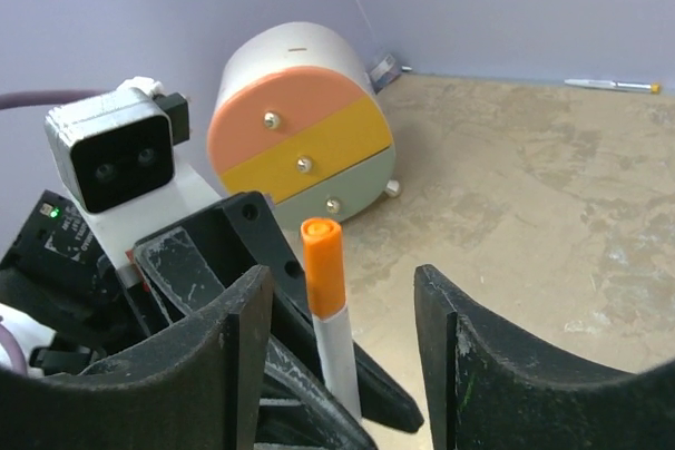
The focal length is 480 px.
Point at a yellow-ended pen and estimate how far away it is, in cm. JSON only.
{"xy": [320, 230], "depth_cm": 14.3}
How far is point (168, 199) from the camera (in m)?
0.219
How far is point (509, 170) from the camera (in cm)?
63.0
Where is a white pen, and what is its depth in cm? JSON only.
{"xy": [586, 82], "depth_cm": 66.9}
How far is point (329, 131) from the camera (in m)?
0.601
